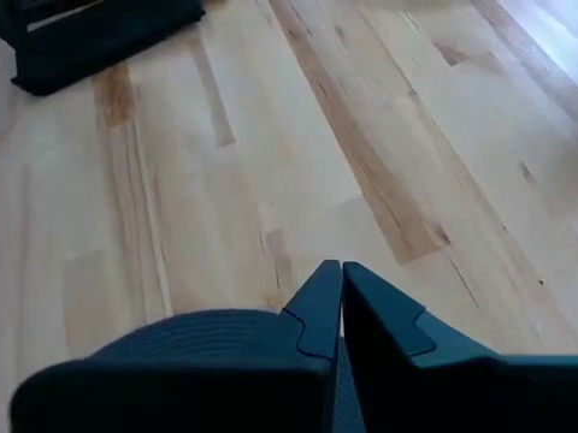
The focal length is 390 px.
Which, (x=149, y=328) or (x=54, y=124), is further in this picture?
(x=54, y=124)

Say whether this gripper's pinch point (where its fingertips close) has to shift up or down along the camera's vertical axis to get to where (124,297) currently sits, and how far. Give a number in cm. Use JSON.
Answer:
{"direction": "down", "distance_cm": 5.1}

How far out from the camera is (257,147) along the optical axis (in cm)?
38.7

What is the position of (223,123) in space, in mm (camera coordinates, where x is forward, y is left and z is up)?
(409, 67, 96)

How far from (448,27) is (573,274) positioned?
28.9 centimetres

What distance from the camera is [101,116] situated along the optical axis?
0.445m

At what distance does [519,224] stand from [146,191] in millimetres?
336

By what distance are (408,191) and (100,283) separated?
281mm

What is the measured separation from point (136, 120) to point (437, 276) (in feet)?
1.132

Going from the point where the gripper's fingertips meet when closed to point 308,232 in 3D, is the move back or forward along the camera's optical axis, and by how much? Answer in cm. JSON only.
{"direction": "forward", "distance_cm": 22.8}

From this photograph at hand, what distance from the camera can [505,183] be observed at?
1.060 feet

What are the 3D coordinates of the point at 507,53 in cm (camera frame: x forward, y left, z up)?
(38.5, -22.4, 16.8)

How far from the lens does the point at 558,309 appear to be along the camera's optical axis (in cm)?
27.2

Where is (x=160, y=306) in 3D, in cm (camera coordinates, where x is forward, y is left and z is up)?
(33.2, 10.6, -7.5)

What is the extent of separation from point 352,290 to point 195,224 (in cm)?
29.2

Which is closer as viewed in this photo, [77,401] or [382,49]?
[77,401]

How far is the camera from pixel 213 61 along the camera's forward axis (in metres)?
0.453

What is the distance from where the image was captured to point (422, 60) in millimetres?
400

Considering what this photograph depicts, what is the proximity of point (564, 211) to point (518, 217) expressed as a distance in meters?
0.037

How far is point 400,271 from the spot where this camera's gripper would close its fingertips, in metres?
0.212

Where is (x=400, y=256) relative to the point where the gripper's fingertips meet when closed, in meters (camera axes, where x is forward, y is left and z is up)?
(0.204, -0.073, -0.014)

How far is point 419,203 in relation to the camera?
0.329 meters

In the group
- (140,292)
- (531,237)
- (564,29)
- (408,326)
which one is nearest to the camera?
(408,326)

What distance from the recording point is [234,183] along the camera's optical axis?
14.67 inches

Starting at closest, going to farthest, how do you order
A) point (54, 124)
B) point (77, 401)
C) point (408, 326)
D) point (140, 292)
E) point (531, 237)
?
point (77, 401) < point (408, 326) < point (531, 237) < point (140, 292) < point (54, 124)

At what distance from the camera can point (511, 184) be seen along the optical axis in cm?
32.1

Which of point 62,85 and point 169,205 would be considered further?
point 62,85
